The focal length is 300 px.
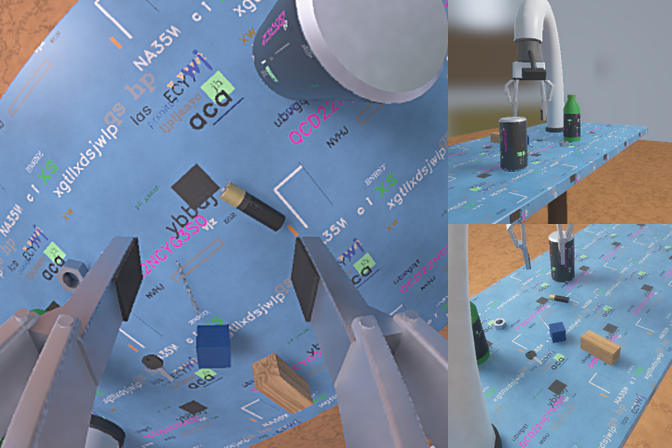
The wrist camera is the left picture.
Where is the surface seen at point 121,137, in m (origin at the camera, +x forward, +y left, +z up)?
(0.205, 0.075, 0.062)

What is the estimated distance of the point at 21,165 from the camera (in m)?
0.208

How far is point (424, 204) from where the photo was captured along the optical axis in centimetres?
23.5

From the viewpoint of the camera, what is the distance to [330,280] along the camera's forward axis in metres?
0.098

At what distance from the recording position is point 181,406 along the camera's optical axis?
328mm

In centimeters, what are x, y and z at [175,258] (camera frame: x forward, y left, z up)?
(24.4, 3.9, -2.9)

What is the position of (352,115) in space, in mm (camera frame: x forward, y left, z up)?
(204, -98, 79)

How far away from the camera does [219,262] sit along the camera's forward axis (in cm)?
24.7

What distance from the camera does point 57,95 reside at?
0.189 m

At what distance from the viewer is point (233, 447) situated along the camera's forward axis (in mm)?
379

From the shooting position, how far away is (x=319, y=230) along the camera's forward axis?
23.9 cm

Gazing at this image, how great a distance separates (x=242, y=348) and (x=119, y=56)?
0.279 meters

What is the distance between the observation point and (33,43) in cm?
88.6

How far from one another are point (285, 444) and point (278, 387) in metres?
2.415
